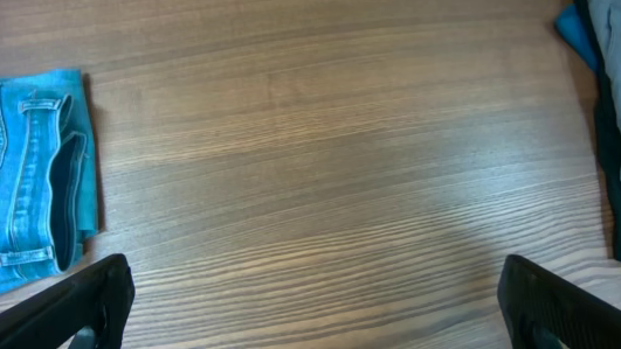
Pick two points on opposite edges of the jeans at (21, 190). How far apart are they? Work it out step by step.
True size ≈ 22.5 cm
Edges: (21, 77), (21, 284)
Apparent size = 284 - 77 = 207 px
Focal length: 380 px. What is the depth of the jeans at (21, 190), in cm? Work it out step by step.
Depth = focal length · true size / apparent size = 380 · 22.5 / 207 = 41.3 cm
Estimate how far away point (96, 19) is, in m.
0.489
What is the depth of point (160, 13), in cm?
50.7
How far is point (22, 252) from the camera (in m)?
0.366
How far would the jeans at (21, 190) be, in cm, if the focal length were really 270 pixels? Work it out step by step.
Depth = focal length · true size / apparent size = 270 · 22.5 / 207 = 29.3 cm
